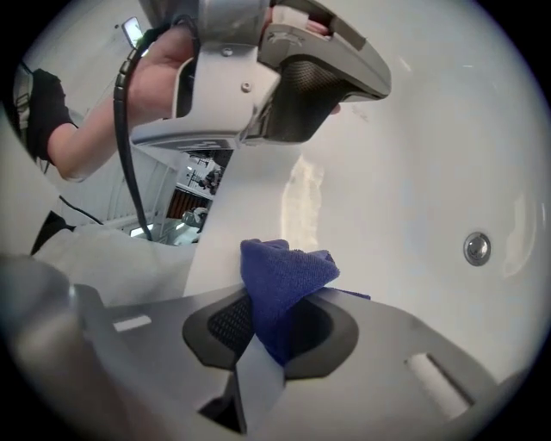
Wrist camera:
**What distance separates point (339, 245) from the camera?**
0.179 meters

**What's the depth of point (244, 307) in this frame?**
0.077 meters

**Along the viewing direction, how far away is point (304, 236)?**
0.170 meters

